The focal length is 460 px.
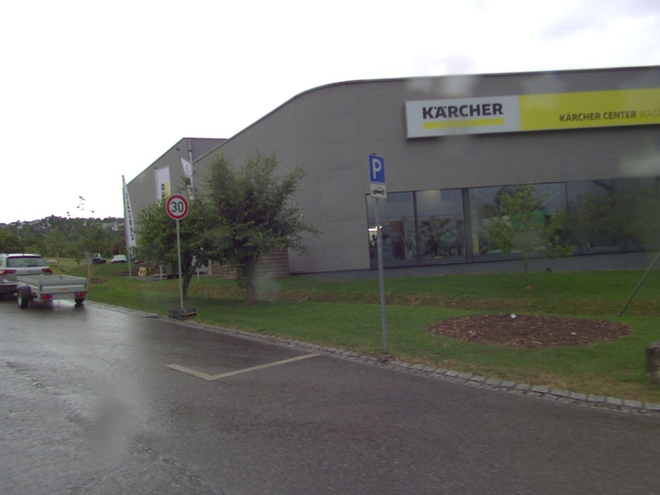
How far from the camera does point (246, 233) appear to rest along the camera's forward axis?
1192 centimetres

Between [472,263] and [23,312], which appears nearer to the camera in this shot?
[23,312]

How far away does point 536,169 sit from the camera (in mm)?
19804

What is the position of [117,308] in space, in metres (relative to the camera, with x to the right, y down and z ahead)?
(-6.44, 1.80, 13.46)

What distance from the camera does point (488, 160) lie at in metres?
19.6

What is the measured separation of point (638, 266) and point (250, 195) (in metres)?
17.1

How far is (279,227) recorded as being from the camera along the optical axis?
13147 mm

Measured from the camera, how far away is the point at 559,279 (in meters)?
16.5

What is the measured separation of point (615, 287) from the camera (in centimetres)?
1506

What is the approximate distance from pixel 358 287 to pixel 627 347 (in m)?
9.96

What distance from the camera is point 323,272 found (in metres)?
19.4

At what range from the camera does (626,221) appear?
23.7 meters

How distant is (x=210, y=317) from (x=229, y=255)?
292cm

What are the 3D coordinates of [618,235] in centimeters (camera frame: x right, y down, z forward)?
(1457, -57, 2391)

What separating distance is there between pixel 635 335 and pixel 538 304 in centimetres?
581

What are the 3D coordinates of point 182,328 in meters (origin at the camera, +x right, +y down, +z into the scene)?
(-3.41, 1.82, 10.34)

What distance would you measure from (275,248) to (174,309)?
3262 millimetres

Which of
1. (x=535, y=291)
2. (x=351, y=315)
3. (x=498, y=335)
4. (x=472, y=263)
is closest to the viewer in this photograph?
(x=498, y=335)

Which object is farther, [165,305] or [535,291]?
[535,291]

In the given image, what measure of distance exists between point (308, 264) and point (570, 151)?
12.1 metres

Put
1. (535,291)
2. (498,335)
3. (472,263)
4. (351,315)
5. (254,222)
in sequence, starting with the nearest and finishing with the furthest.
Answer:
1. (498,335)
2. (351,315)
3. (254,222)
4. (535,291)
5. (472,263)

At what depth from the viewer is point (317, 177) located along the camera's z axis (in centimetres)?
1947
